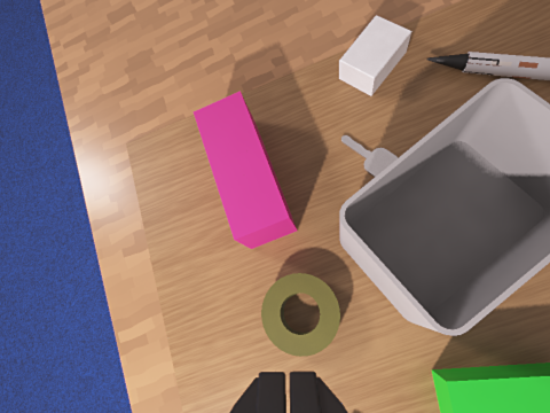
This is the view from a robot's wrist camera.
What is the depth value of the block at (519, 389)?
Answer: 208 millimetres.
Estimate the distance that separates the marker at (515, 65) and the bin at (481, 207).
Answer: 128 millimetres.
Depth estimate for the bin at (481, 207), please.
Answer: 273 millimetres.
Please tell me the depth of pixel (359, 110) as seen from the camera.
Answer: 319 millimetres.
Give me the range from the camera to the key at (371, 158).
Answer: 301 millimetres.
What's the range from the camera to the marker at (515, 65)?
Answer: 286 millimetres.
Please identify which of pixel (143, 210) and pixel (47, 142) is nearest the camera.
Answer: Pixel (143, 210).
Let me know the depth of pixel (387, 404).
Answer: 251 millimetres.
